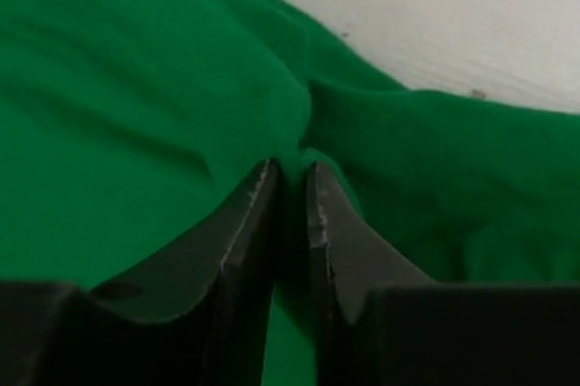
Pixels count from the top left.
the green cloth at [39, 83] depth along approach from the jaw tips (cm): 9.2
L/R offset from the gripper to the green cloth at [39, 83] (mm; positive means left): 111
